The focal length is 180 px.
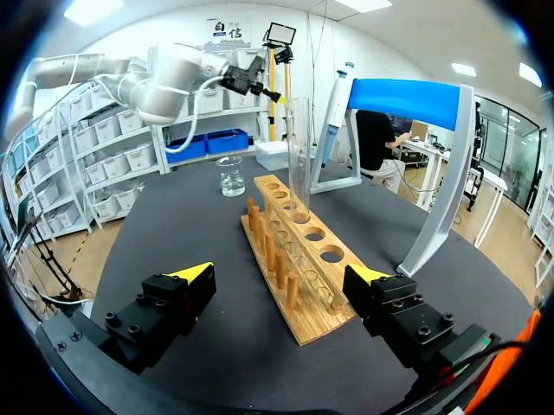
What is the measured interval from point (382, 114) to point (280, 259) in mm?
1686

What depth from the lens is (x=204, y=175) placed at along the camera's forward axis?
570 mm

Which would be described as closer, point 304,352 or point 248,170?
point 304,352

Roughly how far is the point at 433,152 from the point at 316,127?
5.874 ft

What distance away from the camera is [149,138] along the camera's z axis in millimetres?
1690

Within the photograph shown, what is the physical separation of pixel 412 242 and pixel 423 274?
0.249 feet

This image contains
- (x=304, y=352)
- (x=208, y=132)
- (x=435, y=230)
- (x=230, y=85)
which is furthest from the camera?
(x=208, y=132)

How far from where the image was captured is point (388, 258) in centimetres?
23.9

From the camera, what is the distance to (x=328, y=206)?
0.38 meters

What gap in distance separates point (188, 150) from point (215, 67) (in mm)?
1432

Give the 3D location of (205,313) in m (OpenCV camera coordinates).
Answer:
(-0.090, 0.135, 0.176)

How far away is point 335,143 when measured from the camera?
8.981 ft

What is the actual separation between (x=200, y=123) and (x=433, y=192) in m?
2.68

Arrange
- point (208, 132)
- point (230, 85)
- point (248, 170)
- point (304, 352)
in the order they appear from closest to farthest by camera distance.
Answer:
point (304, 352)
point (230, 85)
point (248, 170)
point (208, 132)

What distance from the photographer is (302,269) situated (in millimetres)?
222

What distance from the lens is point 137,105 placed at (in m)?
0.26

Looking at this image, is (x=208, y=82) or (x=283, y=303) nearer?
(x=283, y=303)

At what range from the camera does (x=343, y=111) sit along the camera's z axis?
304 mm

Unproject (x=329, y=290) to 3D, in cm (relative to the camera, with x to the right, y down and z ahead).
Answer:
(5.8, 10.5, 19.2)

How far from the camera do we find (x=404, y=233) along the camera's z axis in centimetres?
28.4

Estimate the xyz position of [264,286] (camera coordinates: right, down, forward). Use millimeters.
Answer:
(-21, 109, 216)

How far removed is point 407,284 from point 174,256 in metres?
0.31

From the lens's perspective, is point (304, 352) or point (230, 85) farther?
point (230, 85)
